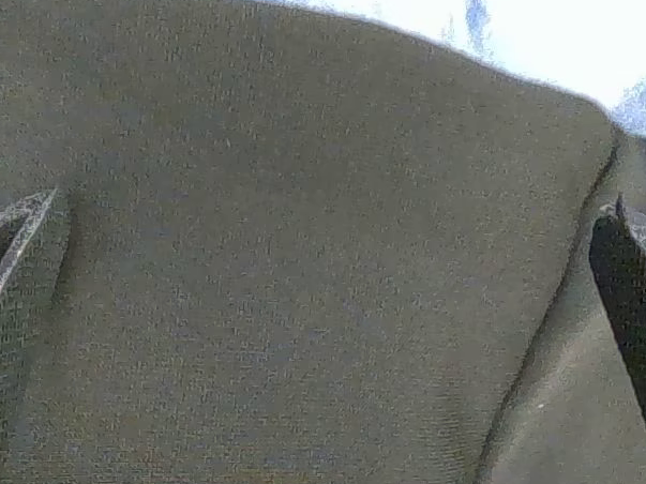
[INFO] farther from viewpoint the point at (72,469) vs the point at (434,314): the point at (434,314)
[INFO] the point at (263,253) distance from viewpoint: 155 mm
[INFO] lens-to-point at (233,216) distance: 152 mm
[INFO] measured distance the point at (117,387) to the point at (310,436): 45 mm
